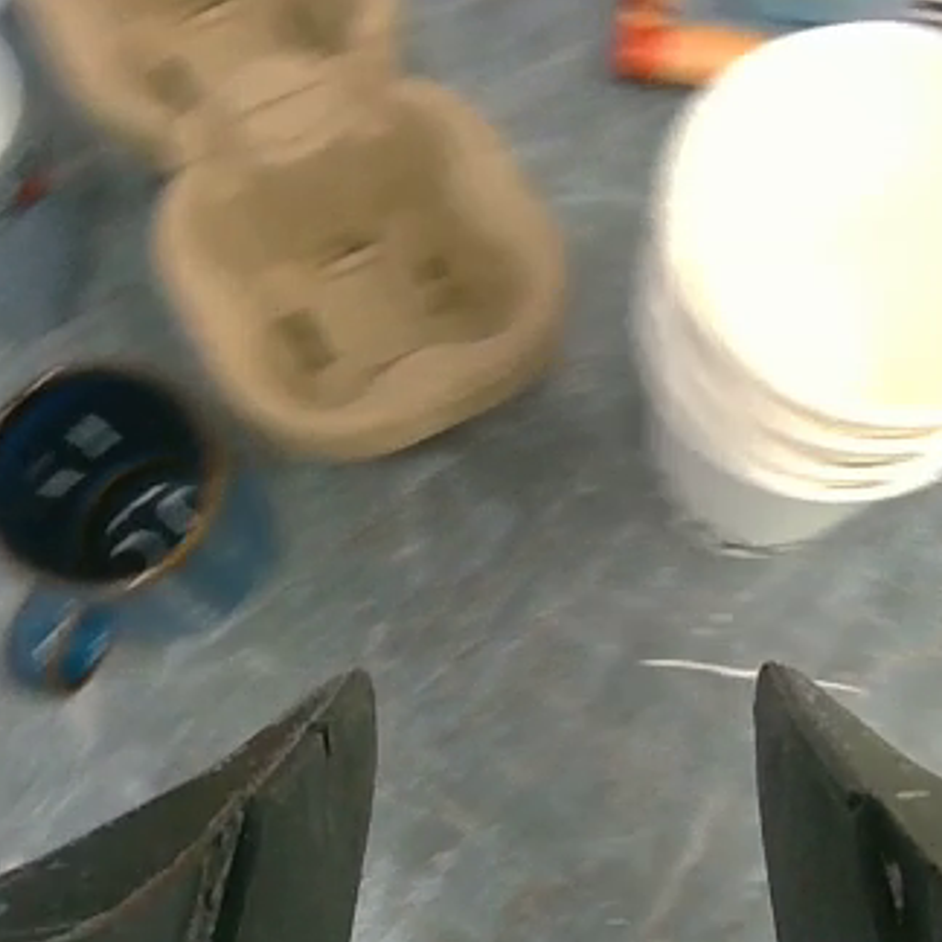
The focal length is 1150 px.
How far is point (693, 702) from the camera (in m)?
0.36
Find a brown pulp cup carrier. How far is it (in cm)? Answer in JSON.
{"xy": [361, 254], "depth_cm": 37.0}
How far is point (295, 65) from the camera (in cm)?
34.1
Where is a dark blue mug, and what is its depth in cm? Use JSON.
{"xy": [114, 498], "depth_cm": 32.9}
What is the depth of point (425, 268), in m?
0.37
